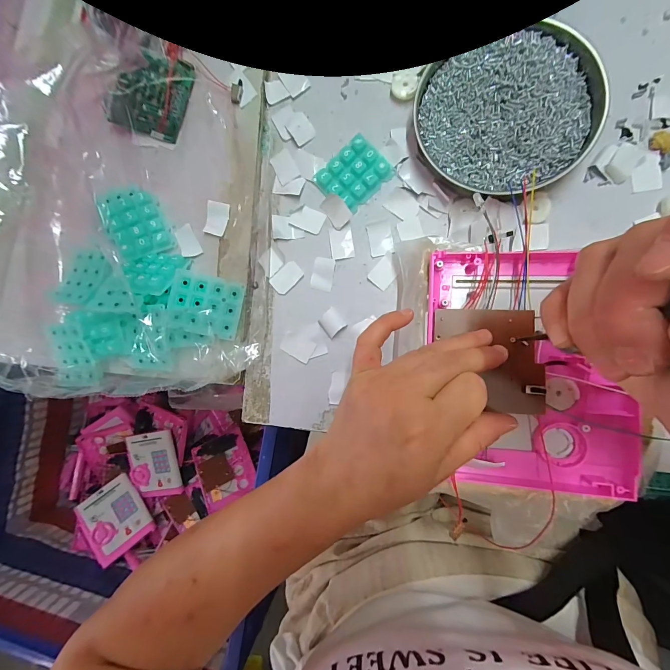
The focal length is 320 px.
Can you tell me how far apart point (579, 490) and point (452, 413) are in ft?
0.42

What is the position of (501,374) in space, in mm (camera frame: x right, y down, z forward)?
(118, 28, 229)

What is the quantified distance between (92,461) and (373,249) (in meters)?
0.99

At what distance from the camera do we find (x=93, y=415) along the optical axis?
101.8 cm

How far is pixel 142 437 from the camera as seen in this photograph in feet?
2.58

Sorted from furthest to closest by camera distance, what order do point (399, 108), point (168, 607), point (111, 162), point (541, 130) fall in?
point (111, 162) → point (399, 108) → point (541, 130) → point (168, 607)

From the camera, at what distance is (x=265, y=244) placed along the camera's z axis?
298 millimetres

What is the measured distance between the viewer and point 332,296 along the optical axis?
0.940 ft

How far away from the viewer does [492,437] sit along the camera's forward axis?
0.639ft

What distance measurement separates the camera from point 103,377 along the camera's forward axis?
294 mm

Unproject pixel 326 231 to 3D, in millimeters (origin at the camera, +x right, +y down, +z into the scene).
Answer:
(-8, -94, 290)

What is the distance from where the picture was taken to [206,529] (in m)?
0.23

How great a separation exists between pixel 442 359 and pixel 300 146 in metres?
0.23

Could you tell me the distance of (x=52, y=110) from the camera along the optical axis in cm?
29.8

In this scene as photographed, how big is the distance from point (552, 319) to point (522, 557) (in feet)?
0.91

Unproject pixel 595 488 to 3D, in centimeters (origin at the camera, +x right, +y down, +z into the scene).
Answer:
(17.8, 10.5, 22.0)

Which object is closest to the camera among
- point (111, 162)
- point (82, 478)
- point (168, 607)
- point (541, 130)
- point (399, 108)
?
point (168, 607)

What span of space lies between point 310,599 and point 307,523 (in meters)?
0.22

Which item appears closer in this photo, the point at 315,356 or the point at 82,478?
the point at 315,356

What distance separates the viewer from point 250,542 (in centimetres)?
21.4

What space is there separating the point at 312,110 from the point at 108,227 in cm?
21.2

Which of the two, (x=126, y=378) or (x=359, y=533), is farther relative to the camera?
(x=359, y=533)

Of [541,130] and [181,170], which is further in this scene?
[181,170]
